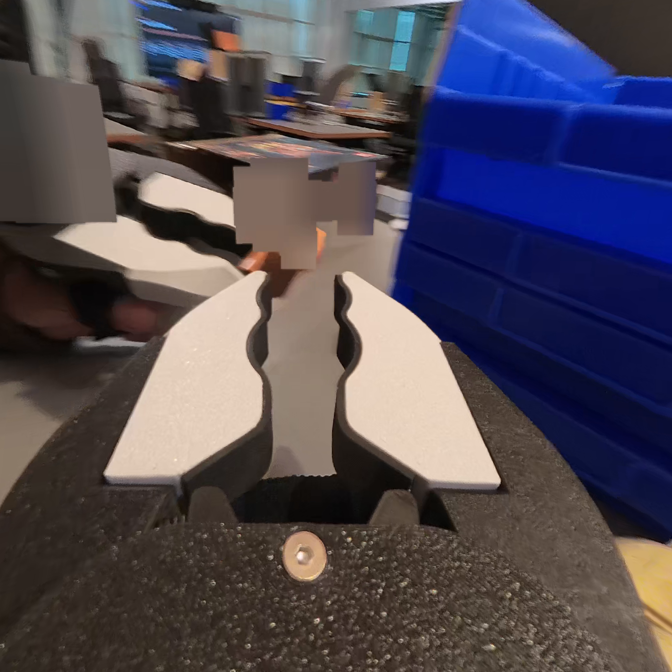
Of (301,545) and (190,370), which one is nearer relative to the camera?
(301,545)

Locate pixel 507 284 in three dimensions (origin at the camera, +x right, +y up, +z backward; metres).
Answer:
(0.081, 0.027, -0.182)

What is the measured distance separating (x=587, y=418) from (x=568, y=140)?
12.5cm

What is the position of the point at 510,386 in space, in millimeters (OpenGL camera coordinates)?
(89, -24, -204)

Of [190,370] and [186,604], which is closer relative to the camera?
[186,604]

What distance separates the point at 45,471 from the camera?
0.06m

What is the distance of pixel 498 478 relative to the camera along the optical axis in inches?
2.76

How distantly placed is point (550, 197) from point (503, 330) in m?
0.06

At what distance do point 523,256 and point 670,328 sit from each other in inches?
2.23

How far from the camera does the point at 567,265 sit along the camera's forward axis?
16.2 cm

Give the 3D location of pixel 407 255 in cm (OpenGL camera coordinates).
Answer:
(4.1, 4.9, -21.5)

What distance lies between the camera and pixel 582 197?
0.15 metres

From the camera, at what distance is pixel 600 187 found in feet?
0.48

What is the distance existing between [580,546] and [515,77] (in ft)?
0.85

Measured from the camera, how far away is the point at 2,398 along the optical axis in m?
0.21

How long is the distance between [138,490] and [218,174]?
25.49 inches

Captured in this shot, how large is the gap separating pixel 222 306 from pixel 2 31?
0.503 ft

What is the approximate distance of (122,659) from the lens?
0.04 meters

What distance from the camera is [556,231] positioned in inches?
6.46

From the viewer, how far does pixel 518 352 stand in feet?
0.65
